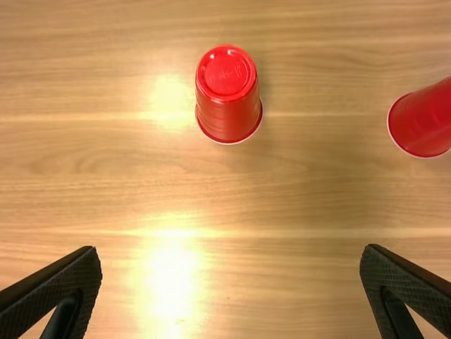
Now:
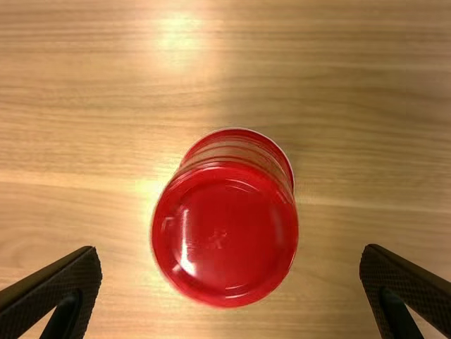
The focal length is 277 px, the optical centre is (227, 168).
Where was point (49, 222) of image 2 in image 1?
[115, 142]
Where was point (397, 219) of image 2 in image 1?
[321, 120]
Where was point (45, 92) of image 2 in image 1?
[118, 69]
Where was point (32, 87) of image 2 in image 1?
[111, 67]
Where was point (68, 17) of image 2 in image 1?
[134, 32]
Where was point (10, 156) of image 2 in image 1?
[94, 105]
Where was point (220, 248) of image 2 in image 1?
[223, 77]
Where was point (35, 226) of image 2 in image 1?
[106, 145]
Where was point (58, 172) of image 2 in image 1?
[123, 112]
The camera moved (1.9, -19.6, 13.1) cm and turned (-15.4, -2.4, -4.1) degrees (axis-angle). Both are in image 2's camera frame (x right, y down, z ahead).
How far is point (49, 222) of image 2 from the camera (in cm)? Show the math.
Match in image 1: (115, 142)
Lens distortion: small
Without the rotation = (115, 142) rotated by (15.4, 2.4, 4.1) degrees = (126, 56)
Shift in y = 56 - 222 = -166 px
Pixels from centre = 56 - 168 = -112 px
Depth = (focal length · move down - pixels from centre · move ahead) / shift = (277 · (-19.6) - (-112) · 13.1) / (-166) = (-5429.2 - (-1467.2)) / (-166) = -3962 / (-166) = 23.9 cm
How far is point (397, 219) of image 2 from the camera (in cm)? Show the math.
Match in image 1: (321, 120)
Lens distortion: small
Without the rotation = (321, 120) rotated by (15.4, 2.4, 4.1) degrees = (349, 44)
Shift in y = 44 - 219 = -175 px
Pixels from centre = 44 - 168 = -124 px
Depth = (focal length · move down - pixels from centre · move ahead) / shift = (277 · (-19.6) - (-124) · 13.1) / (-175) = (-5429.2 - (-1624.4)) / (-175) = -3804.8 / (-175) = 21.7 cm
